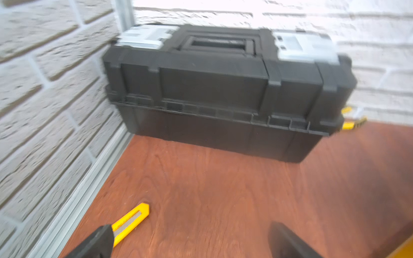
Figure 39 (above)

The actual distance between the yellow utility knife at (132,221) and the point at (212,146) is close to 21.2 centimetres.
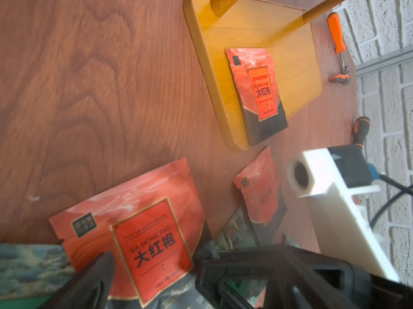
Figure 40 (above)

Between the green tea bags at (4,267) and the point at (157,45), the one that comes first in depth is the green tea bags at (4,267).
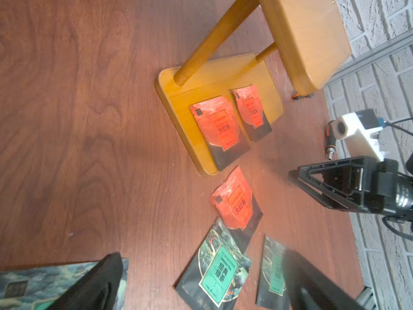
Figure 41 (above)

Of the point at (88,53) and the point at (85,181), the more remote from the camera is the point at (88,53).
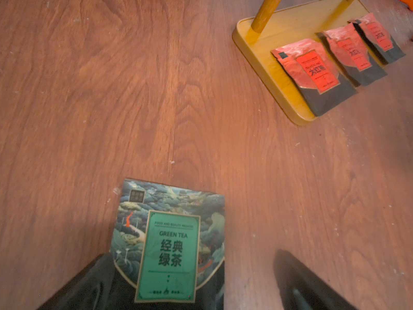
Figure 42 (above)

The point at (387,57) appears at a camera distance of 28.2 centimetres.
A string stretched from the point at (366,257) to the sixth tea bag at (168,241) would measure 19.2 centimetres.
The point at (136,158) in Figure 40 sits 11.0 centimetres from the camera.
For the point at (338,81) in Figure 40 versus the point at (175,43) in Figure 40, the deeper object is the point at (338,81) in Figure 40.
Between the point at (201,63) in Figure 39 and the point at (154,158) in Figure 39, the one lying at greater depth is the point at (154,158) in Figure 39.
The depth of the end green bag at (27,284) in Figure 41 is 11.0 centimetres.
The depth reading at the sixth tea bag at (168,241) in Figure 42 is 11.8 centimetres.
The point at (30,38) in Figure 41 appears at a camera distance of 14.5 centimetres.
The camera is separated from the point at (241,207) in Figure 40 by 17.7 centimetres.
